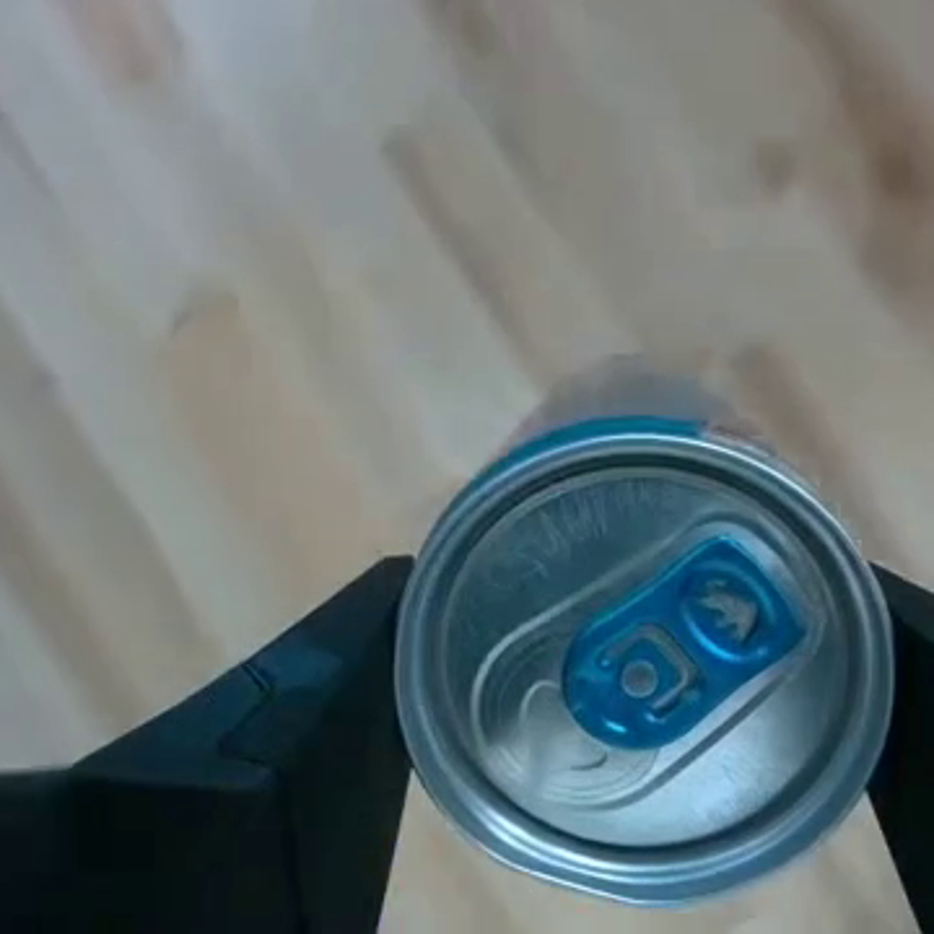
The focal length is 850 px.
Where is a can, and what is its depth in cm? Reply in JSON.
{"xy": [649, 644], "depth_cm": 8.6}
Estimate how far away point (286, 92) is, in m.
0.356
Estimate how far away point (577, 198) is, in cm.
34.3
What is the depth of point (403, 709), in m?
0.088
